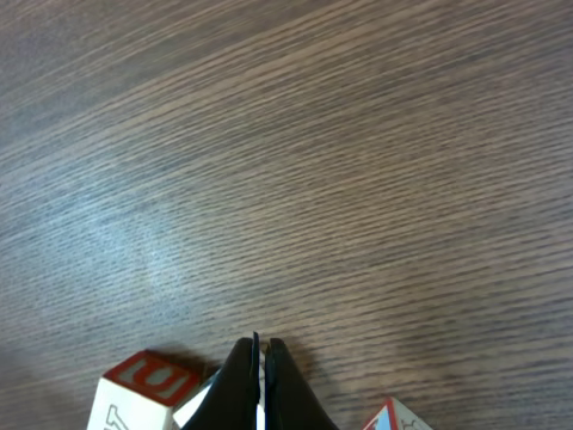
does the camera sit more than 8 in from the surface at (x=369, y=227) No.
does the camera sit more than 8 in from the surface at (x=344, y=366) No.
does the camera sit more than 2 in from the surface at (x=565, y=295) Yes.
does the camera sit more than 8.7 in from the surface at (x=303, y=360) No.
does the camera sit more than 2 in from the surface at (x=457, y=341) Yes.
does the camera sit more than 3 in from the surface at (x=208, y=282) Yes.
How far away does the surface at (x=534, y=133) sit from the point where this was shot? 5.5 in.
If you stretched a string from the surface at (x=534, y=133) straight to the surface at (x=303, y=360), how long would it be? 4.6 in.
